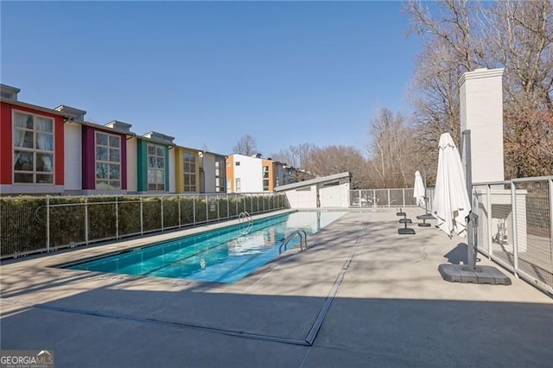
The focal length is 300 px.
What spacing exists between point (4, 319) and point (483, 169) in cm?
939

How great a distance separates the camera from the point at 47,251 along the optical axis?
8.16 m

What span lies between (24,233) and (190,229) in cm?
624

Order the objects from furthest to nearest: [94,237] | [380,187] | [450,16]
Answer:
1. [380,187]
2. [450,16]
3. [94,237]

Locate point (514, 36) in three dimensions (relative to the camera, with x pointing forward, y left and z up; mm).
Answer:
(14109, -11339, 7017)

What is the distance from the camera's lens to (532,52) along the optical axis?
44.4 ft

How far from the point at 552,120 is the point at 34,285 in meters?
15.4

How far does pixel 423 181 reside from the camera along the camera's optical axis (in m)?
18.0

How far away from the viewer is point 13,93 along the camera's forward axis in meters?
13.5

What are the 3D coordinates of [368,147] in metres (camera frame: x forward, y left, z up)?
(35.78, -11.12, 4.44)

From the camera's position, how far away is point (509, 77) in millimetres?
14492

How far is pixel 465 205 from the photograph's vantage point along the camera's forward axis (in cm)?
490

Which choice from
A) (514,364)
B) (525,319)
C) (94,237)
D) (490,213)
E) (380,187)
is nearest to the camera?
(514,364)

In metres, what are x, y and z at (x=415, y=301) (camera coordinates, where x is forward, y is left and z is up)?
(3.85, -1.80, -1.53)

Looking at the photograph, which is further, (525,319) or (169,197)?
(169,197)

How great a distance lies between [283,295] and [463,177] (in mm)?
3603

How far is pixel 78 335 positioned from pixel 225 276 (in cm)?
402

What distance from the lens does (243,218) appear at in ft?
60.0

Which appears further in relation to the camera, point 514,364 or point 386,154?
point 386,154

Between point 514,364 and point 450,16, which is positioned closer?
point 514,364

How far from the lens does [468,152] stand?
5.26 metres

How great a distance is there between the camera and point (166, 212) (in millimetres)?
12820

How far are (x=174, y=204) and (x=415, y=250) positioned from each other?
33.0 ft
